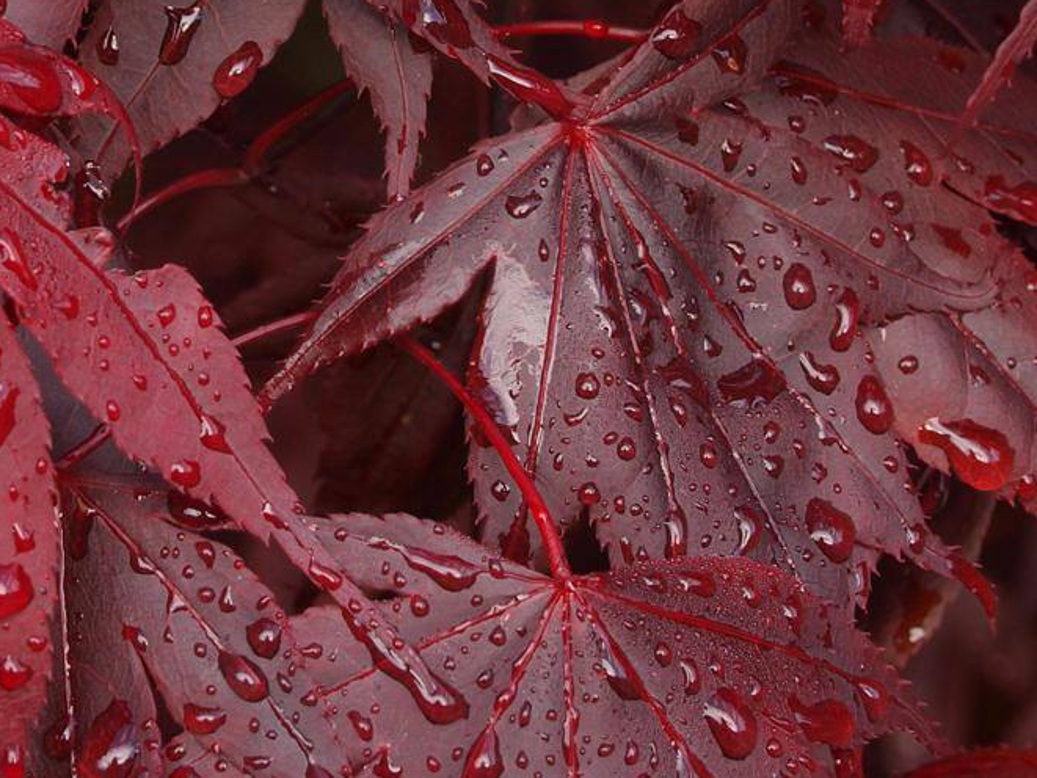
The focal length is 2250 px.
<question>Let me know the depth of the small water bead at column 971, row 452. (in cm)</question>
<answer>16.5 cm</answer>
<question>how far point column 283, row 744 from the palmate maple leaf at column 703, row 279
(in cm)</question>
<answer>4.8 cm</answer>
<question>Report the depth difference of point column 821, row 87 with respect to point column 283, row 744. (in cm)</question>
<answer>2.5 cm</answer>
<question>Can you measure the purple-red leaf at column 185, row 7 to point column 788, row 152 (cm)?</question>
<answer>4.6 cm</answer>
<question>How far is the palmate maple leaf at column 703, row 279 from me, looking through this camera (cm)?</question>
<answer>16.5 cm</answer>
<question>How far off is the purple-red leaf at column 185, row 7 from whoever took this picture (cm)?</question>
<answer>16.3 cm</answer>
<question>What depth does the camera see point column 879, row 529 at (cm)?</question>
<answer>16.1 cm</answer>
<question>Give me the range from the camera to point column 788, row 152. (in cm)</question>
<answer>16.6 cm</answer>
